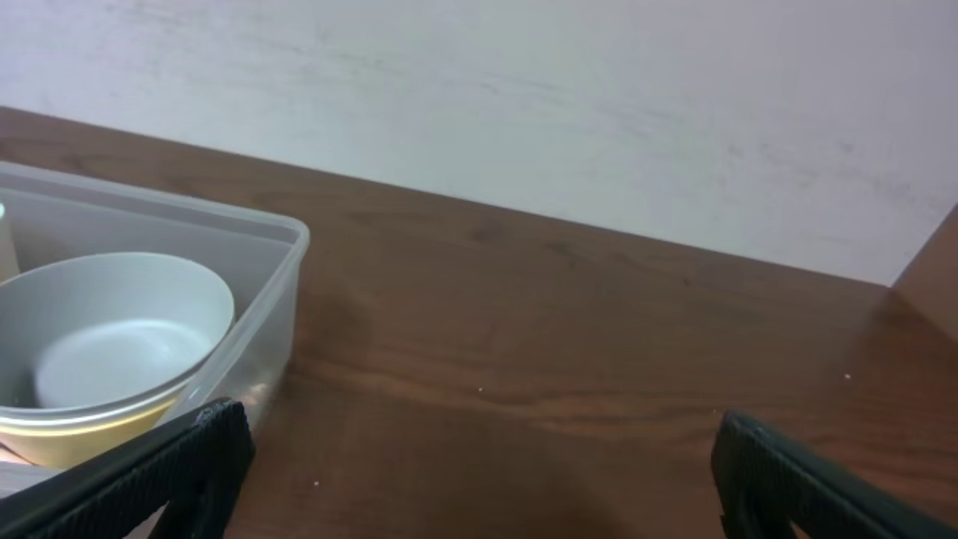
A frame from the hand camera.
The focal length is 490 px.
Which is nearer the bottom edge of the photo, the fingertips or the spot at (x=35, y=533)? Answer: the spot at (x=35, y=533)
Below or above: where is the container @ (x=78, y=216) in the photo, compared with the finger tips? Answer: above
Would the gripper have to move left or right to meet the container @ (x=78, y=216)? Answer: left
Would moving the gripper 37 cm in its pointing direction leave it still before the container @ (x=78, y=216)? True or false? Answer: false
